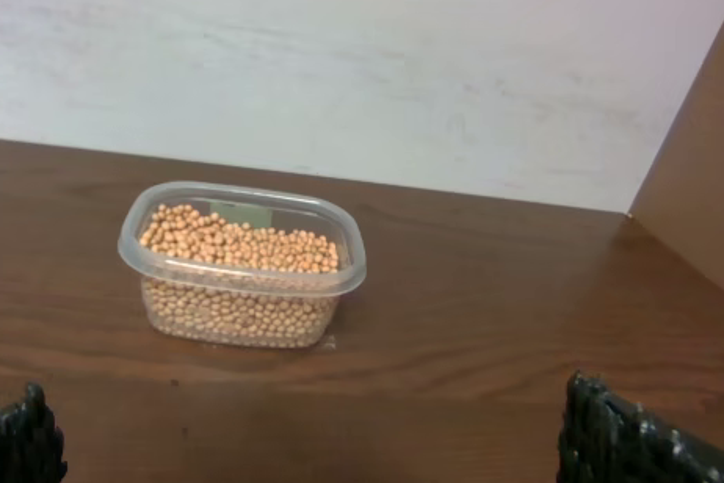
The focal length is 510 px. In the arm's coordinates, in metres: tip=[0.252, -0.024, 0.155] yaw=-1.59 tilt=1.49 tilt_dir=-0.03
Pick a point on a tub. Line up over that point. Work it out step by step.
Tub: at (245, 275)
Going straight down, the gripper lands: below the image
Gap right in the image ≈ -0.022 m
Gap up in the image ≈ 0.190 m
Image right, in the arm's axes = (cos(yaw), sin(yaw)) = (cos(-1.59), sin(-1.59)) = (-0.019, -1.000)
Image up, in the arm's axes = (-sin(yaw), cos(yaw)) = (1.000, -0.019)
Move = gap right × image right + gap up × image up = -0.022 × (-0.019, -1.000) + 0.190 × (1.000, -0.019) = (0.190, 0.018) m
New position = tip + move = (0.252, -0.024) + (0.190, 0.018) = (0.442, -0.006) m
Length of the move = √(0.190² + 0.018²) = 0.191 m
Already lined up (within 0.02 m)? 0.191 ≥ 0.02, so no
